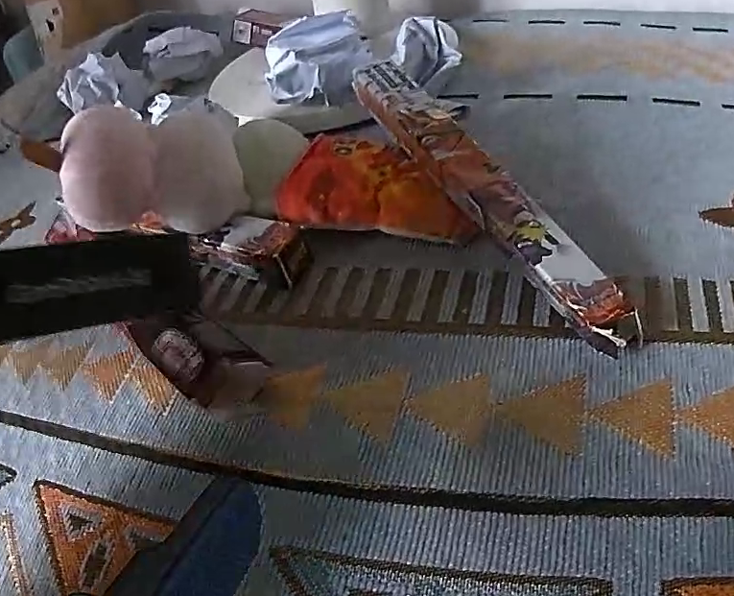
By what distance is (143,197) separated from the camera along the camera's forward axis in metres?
0.204

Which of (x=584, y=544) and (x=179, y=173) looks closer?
(x=584, y=544)

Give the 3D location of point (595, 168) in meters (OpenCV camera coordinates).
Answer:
(0.097, -0.057, 0.239)

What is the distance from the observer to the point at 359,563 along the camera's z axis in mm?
141

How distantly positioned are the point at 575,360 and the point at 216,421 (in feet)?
0.376

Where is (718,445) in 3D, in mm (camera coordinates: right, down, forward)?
(94, 41, 138)

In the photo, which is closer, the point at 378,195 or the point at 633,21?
the point at 378,195

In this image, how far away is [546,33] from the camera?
0.360m

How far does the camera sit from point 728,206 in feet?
0.673

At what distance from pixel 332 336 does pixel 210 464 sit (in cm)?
5.9

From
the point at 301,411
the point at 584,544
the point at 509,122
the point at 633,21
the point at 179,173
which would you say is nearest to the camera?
the point at 584,544

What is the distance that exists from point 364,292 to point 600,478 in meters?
0.105

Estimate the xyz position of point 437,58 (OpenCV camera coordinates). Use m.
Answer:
(0.031, -0.119, 0.278)

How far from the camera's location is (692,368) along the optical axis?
0.157 m

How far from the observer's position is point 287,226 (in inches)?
8.68

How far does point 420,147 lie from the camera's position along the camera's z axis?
209 millimetres

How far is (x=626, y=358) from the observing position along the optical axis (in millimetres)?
167

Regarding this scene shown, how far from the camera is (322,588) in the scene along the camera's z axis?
0.138 metres

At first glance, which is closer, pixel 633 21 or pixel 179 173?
pixel 179 173

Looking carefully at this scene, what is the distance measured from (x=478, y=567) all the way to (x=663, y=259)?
0.419 feet

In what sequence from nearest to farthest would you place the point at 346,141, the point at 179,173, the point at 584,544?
the point at 584,544 < the point at 179,173 < the point at 346,141

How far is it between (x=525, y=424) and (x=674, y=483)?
0.045 m

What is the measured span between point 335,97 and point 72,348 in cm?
16.8
